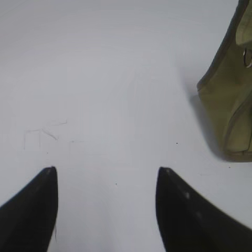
For the fingers to line up with the bag at (240, 99), the hand should shift 5 inches to the right.
In the gripper's forward direction, the gap from the tips to the bag at (240, 99) measures 6 inches.
